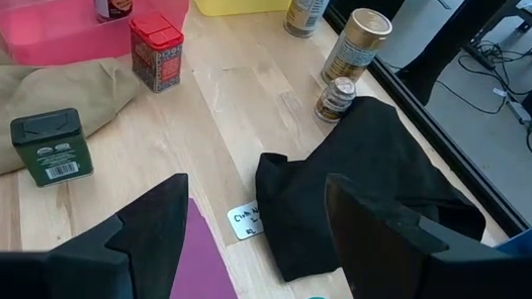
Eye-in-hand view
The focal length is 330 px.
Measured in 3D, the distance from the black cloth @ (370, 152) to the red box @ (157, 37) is 12 inches.
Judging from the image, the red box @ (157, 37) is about 4 inches long.
